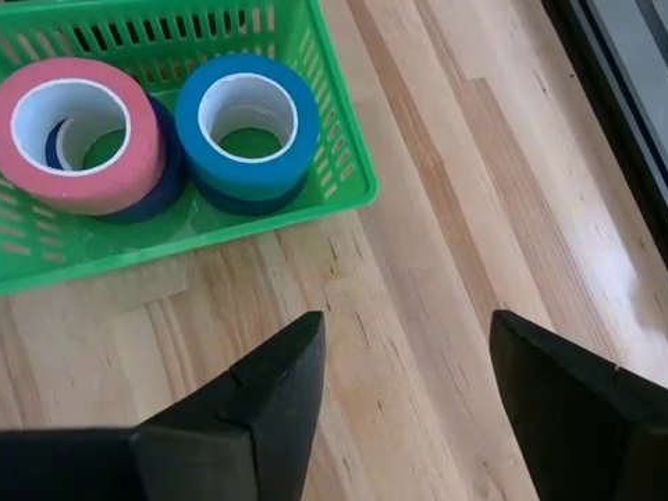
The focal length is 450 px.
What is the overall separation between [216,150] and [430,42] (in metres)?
0.169

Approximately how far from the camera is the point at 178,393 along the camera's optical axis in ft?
0.712

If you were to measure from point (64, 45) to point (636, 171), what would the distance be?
32.5cm

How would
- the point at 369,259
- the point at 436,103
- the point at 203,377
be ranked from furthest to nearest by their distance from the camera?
1. the point at 436,103
2. the point at 369,259
3. the point at 203,377

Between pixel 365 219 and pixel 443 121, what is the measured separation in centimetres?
8.1

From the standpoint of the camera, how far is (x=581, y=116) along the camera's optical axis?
289 mm

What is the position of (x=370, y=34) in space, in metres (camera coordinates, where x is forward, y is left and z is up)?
(0.276, -0.023, 0.133)

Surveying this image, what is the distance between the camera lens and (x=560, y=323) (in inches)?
10.04

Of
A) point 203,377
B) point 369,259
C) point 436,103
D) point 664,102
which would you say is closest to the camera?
point 203,377

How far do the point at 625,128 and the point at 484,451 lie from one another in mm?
218

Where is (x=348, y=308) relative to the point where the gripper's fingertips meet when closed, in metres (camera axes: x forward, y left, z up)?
(0.130, 0.011, -0.011)

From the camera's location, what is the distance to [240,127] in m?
0.240

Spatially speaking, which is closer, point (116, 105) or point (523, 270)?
point (116, 105)

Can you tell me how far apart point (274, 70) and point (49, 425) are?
0.607ft

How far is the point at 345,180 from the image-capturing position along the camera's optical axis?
21.3 centimetres

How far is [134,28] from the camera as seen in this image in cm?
20.6

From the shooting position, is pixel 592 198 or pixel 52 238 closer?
pixel 52 238

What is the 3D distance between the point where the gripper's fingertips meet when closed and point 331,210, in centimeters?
9.1

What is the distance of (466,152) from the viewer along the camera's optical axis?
0.883ft

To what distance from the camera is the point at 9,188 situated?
0.190 meters

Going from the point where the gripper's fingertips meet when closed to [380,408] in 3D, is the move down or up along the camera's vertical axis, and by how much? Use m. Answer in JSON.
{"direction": "down", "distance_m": 0.062}

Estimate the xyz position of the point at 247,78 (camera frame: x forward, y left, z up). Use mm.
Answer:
(202, 38, 76)

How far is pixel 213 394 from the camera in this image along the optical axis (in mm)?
68

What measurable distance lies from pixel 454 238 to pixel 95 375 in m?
0.194

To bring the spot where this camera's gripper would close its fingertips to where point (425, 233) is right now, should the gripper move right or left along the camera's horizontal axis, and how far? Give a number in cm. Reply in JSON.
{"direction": "right", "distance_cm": 3.3}

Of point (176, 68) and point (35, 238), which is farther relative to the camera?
point (176, 68)

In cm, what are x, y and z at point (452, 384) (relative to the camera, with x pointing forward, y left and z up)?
(23.8, -6.4, -7.2)
